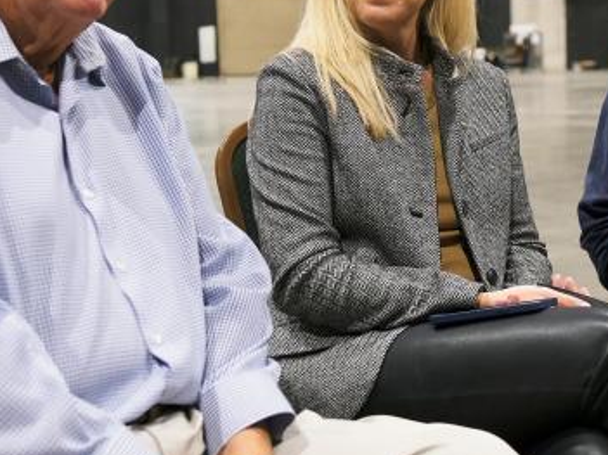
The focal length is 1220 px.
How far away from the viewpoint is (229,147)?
1.98 meters

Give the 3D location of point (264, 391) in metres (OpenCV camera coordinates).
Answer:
(-0.04, 0.19, 1.40)

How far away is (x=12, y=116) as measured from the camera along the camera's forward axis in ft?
4.25

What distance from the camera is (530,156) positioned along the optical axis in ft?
28.8

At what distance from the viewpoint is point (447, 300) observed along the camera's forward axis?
65.8 inches

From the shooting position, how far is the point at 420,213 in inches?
70.8

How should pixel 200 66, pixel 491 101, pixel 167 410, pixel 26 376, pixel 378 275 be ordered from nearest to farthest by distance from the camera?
pixel 26 376
pixel 167 410
pixel 378 275
pixel 491 101
pixel 200 66

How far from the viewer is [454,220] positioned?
1.88 m

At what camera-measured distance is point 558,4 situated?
21.3m

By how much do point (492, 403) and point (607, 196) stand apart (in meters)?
0.62

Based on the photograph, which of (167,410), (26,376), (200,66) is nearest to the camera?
(26,376)

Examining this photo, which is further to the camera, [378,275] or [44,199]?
[378,275]

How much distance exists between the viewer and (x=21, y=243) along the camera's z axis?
4.11 feet

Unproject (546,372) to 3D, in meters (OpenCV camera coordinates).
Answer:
(0.29, 0.17, 1.47)

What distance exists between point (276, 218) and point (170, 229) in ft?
1.03

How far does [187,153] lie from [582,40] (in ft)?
66.7

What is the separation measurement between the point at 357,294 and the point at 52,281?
0.50m

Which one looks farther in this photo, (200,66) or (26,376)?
(200,66)

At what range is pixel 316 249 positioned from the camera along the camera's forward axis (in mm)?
1691

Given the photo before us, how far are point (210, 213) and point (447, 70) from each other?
601mm

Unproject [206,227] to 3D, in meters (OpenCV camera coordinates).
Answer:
(-0.12, 0.00, 1.53)

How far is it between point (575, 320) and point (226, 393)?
0.43 metres

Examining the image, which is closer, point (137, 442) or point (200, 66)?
point (137, 442)
